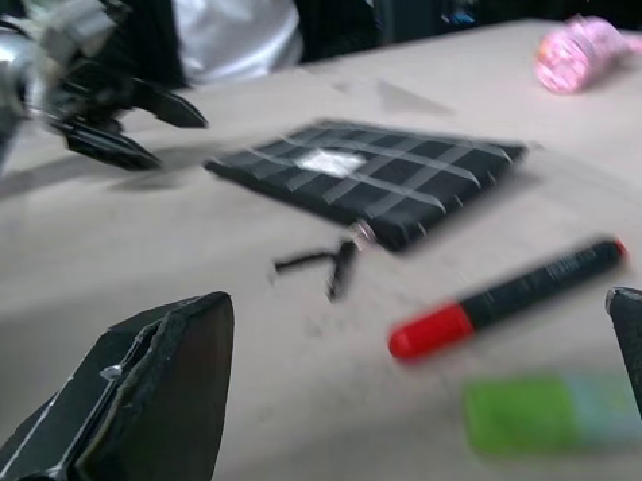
Query: How much jaw opening does the marker at pixel (507, 297) require (centimeters)?
Result: approximately 1.5 cm
Query: Estimate the camera's range to the marker at pixel (507, 297). Measure in centimeters.
Result: approximately 22.6 cm
